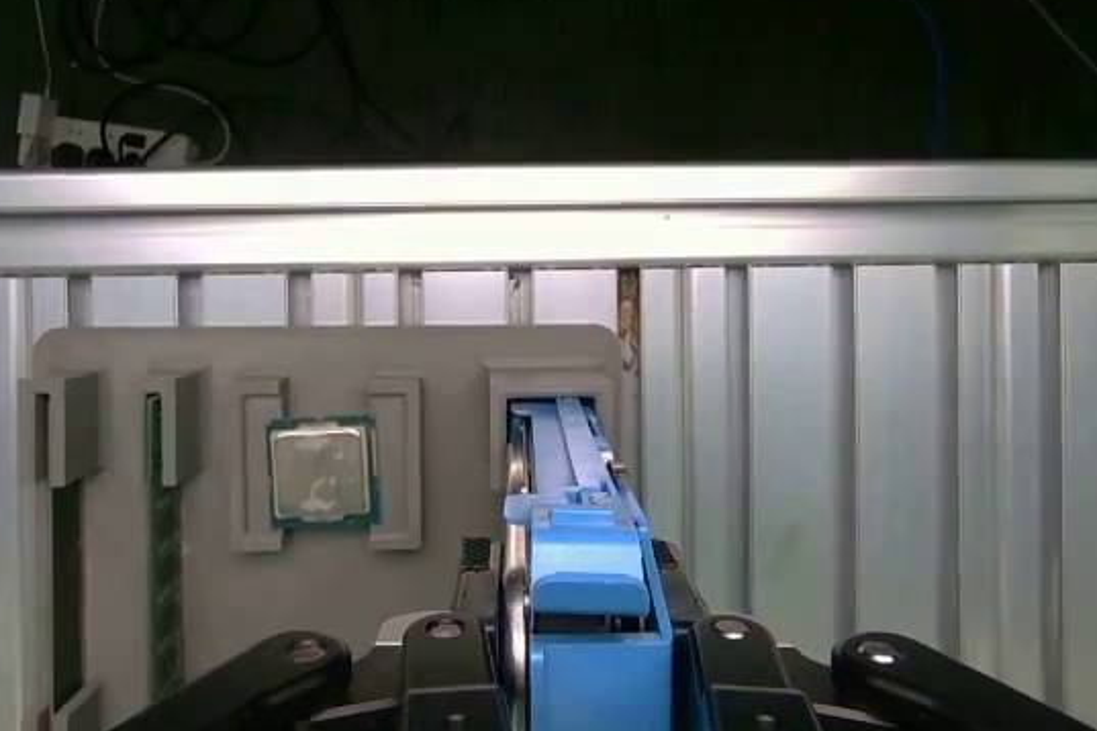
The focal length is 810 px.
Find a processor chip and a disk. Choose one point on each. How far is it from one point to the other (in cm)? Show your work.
Processor chip: pixel (321, 472), depth ≈ 27.1 cm
Disk: pixel (575, 564), depth ≈ 12.5 cm
Offset across the image ≈ 8.0 cm
Depth offset = 27.1 - 12.5 = 14.6 cm
Distance = √(offset across the image² + depth offset²) = √(8.0² + 14.6²) = 16.6 cm
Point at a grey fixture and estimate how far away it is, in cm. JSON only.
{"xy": [342, 354], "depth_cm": 28.2}
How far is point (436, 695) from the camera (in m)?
0.092
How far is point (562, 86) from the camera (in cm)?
111.4
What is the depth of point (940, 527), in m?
0.299
